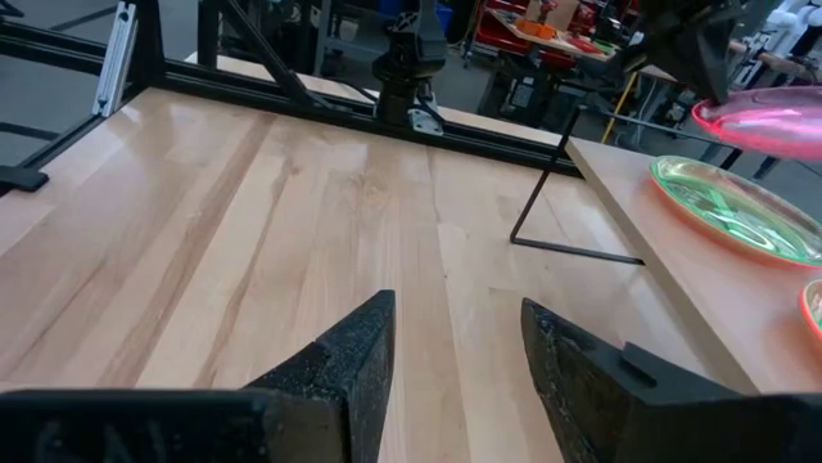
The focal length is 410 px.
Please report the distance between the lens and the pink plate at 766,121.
33.0 centimeters
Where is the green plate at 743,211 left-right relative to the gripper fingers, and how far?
right by 28.4 centimeters
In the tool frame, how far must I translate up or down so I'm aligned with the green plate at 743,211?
down by 5.5 centimeters
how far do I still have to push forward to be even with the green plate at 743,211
25.3 centimeters
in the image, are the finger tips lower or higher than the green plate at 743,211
lower
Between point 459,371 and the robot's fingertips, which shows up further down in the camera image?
point 459,371
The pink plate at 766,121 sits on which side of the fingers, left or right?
right
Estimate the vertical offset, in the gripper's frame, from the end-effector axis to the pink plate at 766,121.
up by 2.4 centimeters
